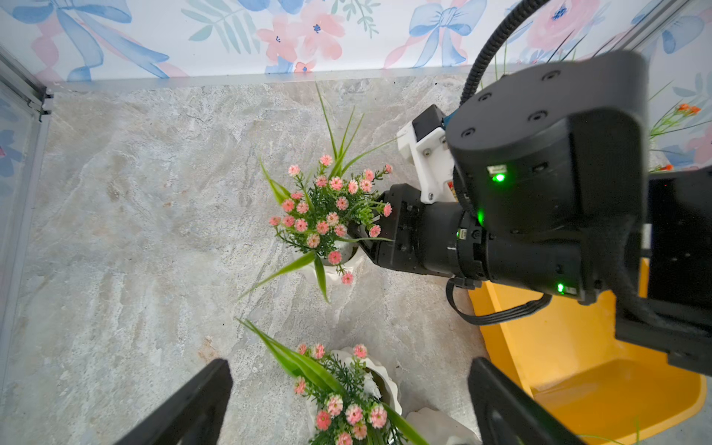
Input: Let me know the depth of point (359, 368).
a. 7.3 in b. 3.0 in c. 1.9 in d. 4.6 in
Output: a.
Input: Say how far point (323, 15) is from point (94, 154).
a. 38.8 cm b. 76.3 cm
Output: a.
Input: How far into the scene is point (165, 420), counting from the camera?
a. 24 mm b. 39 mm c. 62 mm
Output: c.
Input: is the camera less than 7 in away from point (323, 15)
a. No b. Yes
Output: a.
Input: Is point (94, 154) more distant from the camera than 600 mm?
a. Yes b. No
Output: b.
